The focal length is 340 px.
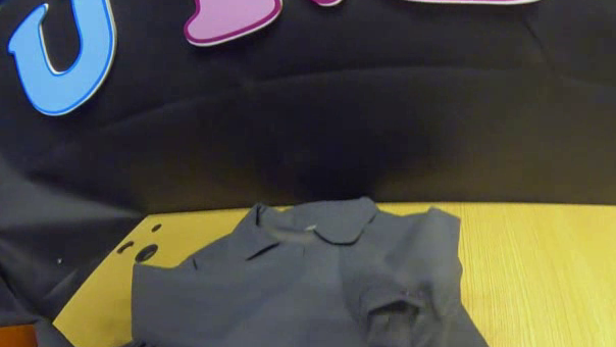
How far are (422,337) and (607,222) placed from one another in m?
0.37

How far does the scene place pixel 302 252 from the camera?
0.45 metres

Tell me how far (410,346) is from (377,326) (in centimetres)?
3.8

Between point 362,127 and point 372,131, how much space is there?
0.047 ft

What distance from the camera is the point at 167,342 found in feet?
1.01

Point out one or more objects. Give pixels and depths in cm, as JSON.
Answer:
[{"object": "shirt", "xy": [274, 312], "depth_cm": 32.1}]

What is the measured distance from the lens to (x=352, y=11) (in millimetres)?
299

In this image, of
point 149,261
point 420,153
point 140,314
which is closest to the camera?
point 140,314

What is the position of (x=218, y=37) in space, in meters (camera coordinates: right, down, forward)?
(-0.110, -0.185, 0.345)

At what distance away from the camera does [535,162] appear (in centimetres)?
36.3

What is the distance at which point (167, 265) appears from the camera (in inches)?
20.39

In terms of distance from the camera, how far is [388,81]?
0.35 meters

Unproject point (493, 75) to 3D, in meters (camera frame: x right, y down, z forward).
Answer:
(0.188, -0.134, 0.303)

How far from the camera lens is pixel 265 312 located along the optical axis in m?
0.32

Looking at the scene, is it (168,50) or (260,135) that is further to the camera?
(260,135)

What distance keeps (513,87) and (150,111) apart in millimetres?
486

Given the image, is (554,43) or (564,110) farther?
(564,110)

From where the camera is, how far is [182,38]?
14.09 inches
